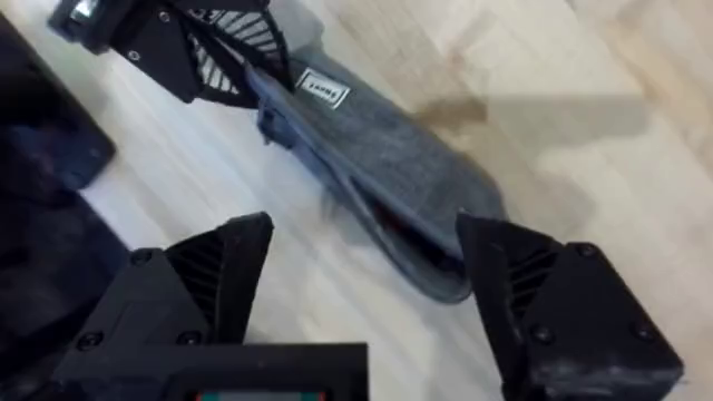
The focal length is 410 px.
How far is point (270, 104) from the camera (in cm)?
25.9
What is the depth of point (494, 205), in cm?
29.7
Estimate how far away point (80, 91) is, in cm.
39.2
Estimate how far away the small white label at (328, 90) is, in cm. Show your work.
Real size ≈ 3.8 cm
Opposite edges: (302, 74), (344, 100)
Size in the image = √((344 − 302)² + (100 − 74)²) = 49 px
Depth = focal length × real size / size in the image = 410 × 3.8 / 49 = 31.8 cm
